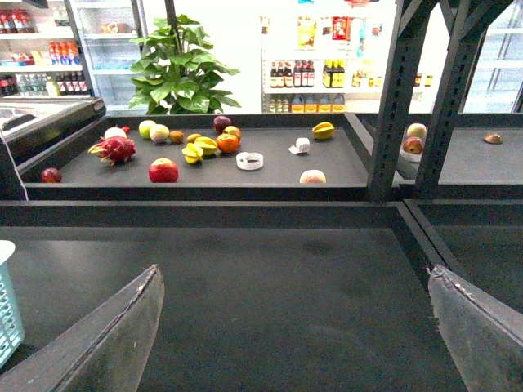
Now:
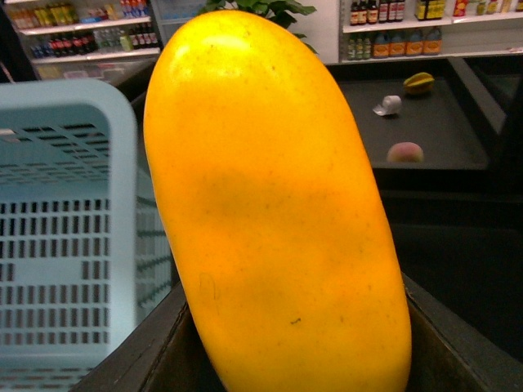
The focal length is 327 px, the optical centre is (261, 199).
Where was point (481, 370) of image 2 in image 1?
on the gripper
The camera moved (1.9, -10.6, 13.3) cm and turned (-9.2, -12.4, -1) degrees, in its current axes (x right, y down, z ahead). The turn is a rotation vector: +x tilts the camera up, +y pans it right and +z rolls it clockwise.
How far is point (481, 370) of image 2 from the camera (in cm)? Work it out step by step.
In image 1: it moves with the camera, so can't triangulate
Depth: about 6.0 cm
